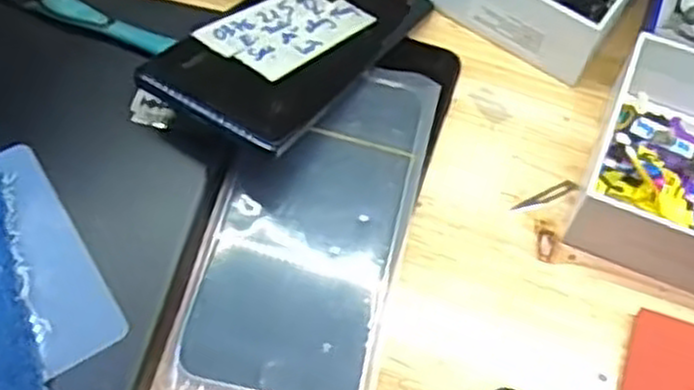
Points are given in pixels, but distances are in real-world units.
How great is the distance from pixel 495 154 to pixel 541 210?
37 mm

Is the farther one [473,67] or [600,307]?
[473,67]

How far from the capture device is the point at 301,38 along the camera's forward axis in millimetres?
383

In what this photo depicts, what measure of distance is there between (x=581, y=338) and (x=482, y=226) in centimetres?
6.9

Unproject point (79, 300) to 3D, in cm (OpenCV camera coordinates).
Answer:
(-10.8, 4.3, 32.7)

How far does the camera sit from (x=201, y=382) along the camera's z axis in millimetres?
327

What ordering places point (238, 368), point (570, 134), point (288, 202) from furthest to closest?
point (570, 134) → point (288, 202) → point (238, 368)

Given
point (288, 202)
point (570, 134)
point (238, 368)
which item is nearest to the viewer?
point (238, 368)

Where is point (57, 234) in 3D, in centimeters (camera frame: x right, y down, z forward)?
(-12.2, 1.7, 34.1)

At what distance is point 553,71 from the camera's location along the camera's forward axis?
16.24 inches

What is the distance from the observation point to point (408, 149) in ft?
1.230

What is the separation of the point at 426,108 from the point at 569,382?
5.70 inches

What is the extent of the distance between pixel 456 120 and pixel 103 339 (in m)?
0.197

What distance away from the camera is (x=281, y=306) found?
0.331 m

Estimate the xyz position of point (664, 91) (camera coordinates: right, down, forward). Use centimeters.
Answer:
(16.4, -5.3, 40.1)

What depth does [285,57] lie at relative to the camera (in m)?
0.372

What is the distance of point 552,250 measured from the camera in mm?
370

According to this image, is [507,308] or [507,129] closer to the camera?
[507,308]

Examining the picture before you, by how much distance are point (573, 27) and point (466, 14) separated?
2.36 inches

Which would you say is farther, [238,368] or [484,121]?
[484,121]

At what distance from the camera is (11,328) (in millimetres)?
317

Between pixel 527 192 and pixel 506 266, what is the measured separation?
0.042 meters

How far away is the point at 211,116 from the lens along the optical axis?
33.4cm
